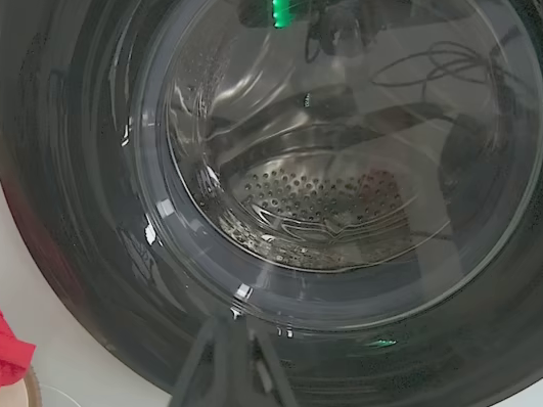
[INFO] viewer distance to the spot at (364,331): 393 millimetres
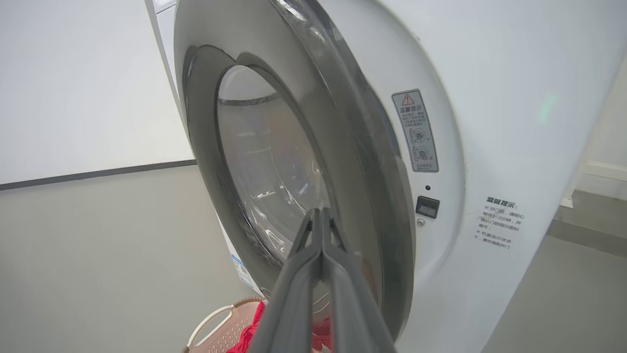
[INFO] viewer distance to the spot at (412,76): 197 millimetres
